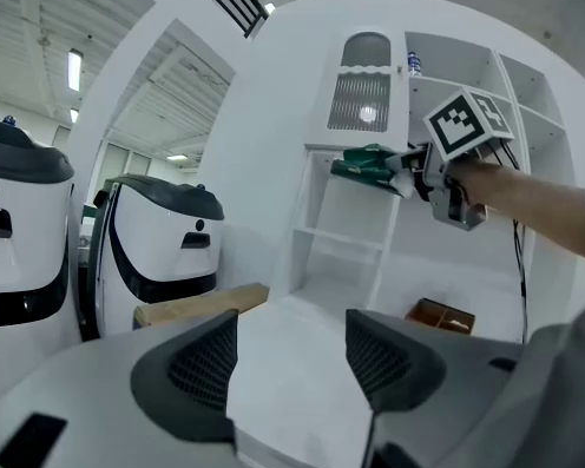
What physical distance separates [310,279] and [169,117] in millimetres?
3651

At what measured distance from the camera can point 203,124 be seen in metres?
2.723

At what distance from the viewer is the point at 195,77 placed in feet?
5.074

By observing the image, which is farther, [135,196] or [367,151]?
[135,196]

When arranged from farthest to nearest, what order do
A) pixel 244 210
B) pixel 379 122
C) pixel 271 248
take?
pixel 244 210 → pixel 271 248 → pixel 379 122

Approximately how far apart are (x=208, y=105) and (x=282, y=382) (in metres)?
3.149

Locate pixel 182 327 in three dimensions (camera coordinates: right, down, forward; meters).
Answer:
(-0.047, 0.041, 0.065)

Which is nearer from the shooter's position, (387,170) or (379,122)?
(387,170)

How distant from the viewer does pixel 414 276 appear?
0.609m

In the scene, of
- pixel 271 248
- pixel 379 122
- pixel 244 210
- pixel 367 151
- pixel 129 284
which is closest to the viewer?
pixel 367 151

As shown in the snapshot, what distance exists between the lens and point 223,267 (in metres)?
1.072

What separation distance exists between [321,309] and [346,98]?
69.1 centimetres

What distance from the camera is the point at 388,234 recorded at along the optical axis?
0.420 m

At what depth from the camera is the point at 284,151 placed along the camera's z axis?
943 mm

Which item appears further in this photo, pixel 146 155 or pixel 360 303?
pixel 146 155

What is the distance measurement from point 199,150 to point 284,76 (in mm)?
3627

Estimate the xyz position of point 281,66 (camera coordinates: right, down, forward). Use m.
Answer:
(-0.082, -1.267, 1.034)

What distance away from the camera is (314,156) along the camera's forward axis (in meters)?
0.526

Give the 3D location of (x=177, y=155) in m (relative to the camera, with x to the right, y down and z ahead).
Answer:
(-3.095, -2.110, 4.033)

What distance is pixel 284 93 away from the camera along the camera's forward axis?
98.7 cm

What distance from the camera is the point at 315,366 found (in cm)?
29.1

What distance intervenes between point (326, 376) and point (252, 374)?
128mm

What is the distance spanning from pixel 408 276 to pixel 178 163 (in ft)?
19.553
